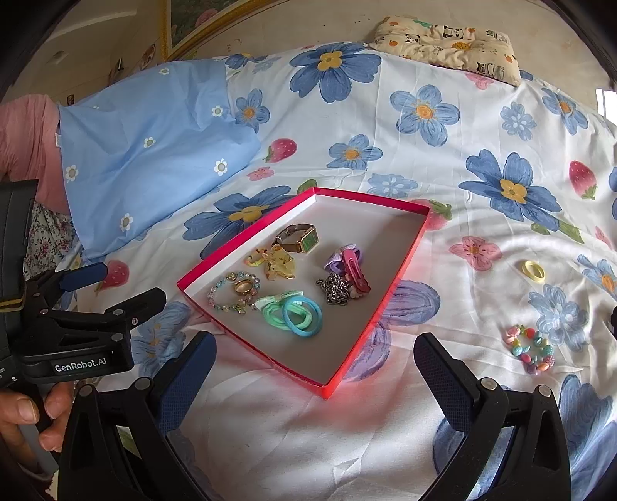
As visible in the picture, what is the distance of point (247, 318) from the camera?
23.1 cm

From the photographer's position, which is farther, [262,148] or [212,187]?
[262,148]

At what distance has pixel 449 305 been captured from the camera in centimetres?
20.9

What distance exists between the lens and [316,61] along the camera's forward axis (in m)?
0.503

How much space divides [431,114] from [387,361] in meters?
0.588

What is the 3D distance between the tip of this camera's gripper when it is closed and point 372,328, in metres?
0.077

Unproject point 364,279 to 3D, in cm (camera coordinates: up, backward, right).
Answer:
(-1.6, -24.1, 5.4)

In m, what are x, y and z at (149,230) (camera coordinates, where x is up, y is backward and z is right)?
(0.080, -0.460, -0.385)

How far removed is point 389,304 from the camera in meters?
0.226

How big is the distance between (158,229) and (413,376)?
55.1 centimetres

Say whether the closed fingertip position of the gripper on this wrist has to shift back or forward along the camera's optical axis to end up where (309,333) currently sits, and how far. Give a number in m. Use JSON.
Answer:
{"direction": "forward", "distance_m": 0.073}

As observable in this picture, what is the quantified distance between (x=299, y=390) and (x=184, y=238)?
0.385m

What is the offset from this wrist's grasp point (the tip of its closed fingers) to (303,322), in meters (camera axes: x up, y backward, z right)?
(-0.016, -0.081, -0.010)

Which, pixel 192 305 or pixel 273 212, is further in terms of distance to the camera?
pixel 273 212

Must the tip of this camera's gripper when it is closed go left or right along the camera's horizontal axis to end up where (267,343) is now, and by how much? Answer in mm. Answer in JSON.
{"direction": "left", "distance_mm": 43}

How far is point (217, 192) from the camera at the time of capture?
0.598m

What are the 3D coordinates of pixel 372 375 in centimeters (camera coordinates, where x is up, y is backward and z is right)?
(-8.7, -16.7, 4.7)

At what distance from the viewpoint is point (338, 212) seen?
1.251 ft

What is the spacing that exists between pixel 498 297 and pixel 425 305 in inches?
4.00

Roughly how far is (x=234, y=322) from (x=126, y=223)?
1.516 ft

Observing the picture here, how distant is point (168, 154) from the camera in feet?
1.838

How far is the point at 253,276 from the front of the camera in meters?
0.278

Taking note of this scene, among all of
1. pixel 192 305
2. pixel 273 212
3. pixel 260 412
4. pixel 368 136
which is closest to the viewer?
pixel 260 412

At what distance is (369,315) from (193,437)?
0.616 ft

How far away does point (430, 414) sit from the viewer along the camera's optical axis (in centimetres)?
12.6

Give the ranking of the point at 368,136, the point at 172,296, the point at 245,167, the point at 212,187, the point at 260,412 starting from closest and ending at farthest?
1. the point at 260,412
2. the point at 172,296
3. the point at 368,136
4. the point at 212,187
5. the point at 245,167

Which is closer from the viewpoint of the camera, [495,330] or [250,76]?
[495,330]
